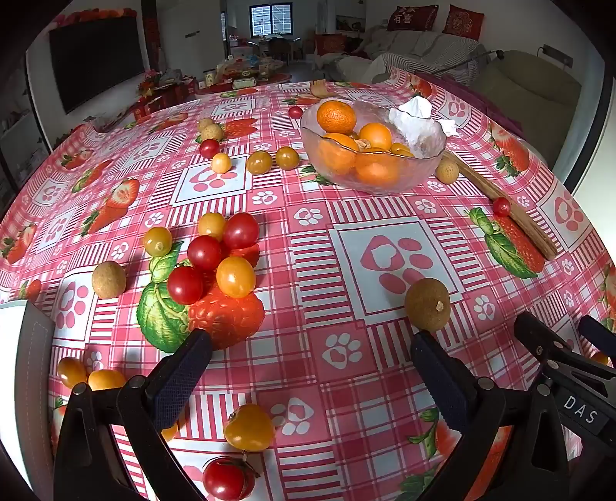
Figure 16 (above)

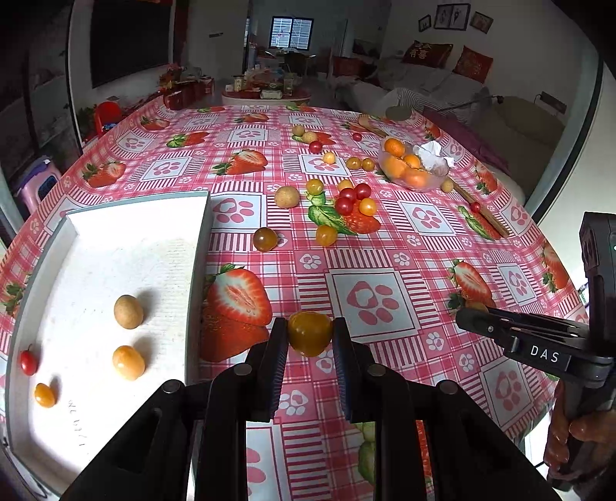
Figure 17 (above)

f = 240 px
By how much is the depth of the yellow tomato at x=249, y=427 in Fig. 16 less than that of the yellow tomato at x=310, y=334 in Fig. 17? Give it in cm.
3.7 cm.

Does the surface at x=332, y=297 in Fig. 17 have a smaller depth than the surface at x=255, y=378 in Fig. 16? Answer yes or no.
No.

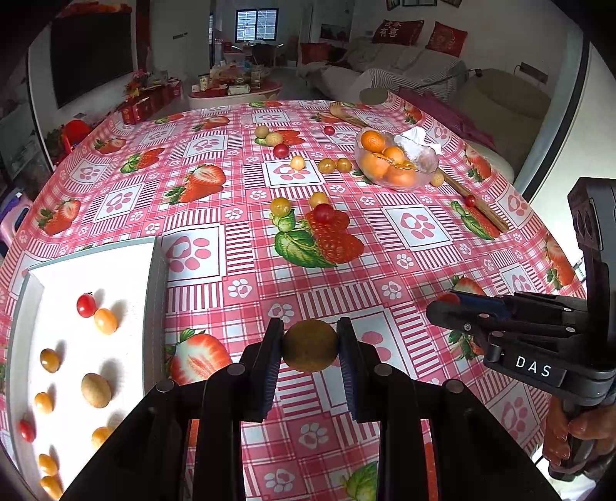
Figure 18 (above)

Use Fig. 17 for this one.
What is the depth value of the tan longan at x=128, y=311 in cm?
Roughly 13.1 cm.

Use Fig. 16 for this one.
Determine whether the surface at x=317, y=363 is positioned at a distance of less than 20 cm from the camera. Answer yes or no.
Yes.

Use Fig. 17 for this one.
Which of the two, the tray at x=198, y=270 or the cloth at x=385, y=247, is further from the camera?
The cloth.

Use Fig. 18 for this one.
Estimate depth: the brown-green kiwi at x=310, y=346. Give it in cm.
Roughly 10.1 cm.

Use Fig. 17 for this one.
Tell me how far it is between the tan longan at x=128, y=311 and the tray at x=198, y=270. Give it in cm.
Roughly 6.5 cm.

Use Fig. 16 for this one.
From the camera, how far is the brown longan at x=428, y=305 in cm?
Roughly 10.1 cm.

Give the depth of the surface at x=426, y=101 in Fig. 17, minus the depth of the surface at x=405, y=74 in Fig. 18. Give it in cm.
-28.9 cm.

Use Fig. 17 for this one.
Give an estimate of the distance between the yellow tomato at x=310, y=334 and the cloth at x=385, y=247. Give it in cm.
Roughly 16.6 cm.

